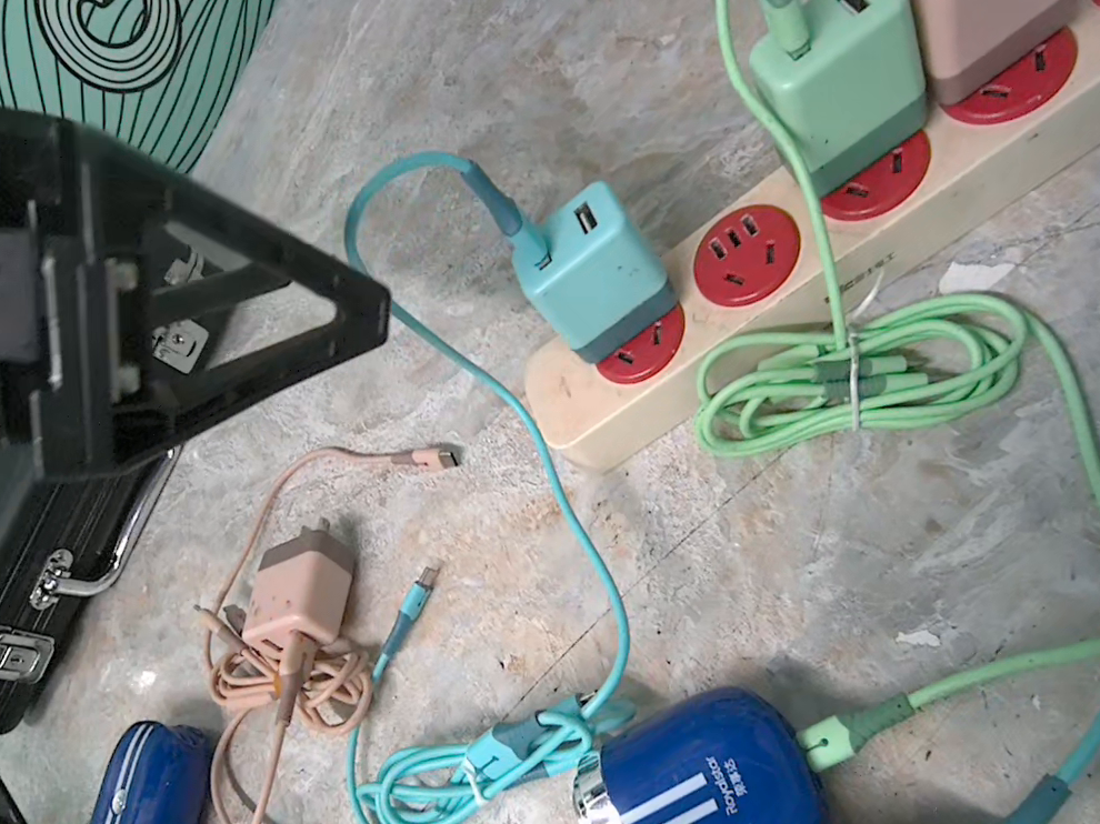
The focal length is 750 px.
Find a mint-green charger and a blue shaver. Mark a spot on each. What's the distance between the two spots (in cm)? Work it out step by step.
Mint-green charger: at (837, 59), depth ≈ 21.2 cm
Blue shaver: at (706, 806), depth ≈ 21.2 cm
Difference across the image ≈ 20.1 cm
Depth difference = 21.2 - 21.2 = 0.0 cm
Distance = √(difference across the image² + depth difference²) = √(20.1² + 0.0²) = 20.1 cm
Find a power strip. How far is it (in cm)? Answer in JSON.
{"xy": [588, 407], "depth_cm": 28.0}
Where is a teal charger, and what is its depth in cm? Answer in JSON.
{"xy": [588, 269], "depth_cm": 24.4}
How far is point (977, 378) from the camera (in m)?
0.228
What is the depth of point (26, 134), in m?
0.161
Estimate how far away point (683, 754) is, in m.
0.220
